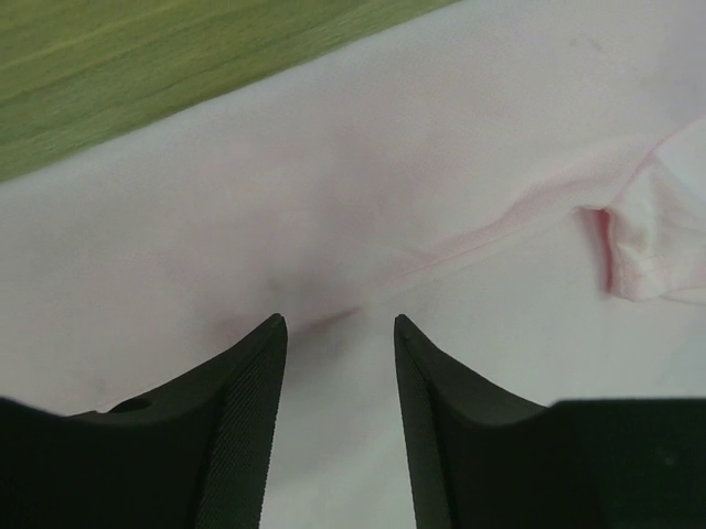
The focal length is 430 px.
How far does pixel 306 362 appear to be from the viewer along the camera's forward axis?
0.17m

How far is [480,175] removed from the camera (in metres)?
0.17

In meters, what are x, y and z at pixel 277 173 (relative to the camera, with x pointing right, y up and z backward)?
(-0.028, 0.034, -0.154)

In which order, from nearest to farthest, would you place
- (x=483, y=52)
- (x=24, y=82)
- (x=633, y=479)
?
(x=633, y=479), (x=24, y=82), (x=483, y=52)

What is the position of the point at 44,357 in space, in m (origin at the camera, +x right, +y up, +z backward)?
(-0.111, -0.031, -0.152)

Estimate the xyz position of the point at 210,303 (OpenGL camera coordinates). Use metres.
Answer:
(-0.054, -0.013, -0.160)

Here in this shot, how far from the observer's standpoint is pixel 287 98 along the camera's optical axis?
0.15 meters

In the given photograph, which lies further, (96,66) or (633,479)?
(96,66)

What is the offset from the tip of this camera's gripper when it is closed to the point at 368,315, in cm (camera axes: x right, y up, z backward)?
(1.2, 0.0, -2.6)

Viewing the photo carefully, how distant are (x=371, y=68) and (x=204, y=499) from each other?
0.458ft

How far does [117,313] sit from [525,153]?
167 mm

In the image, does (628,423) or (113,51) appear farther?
(113,51)

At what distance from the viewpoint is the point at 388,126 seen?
0.16 metres

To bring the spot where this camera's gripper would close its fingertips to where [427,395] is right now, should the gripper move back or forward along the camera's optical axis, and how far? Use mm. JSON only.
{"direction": "back", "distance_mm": 69}

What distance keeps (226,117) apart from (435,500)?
130 millimetres

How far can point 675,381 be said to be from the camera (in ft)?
0.73

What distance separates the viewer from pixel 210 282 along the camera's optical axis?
159 mm

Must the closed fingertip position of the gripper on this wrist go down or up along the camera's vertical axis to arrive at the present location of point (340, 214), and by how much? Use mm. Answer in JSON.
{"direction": "up", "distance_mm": 40}

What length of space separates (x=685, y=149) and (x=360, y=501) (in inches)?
8.45

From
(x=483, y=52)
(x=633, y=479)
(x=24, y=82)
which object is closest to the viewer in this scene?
(x=633, y=479)

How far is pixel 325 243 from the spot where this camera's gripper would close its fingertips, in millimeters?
33

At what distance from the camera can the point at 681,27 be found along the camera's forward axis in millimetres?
172

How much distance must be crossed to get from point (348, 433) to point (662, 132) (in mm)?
187

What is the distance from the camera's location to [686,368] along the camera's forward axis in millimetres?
221

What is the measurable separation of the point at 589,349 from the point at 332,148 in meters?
0.15

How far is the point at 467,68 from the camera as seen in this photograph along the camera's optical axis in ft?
0.52
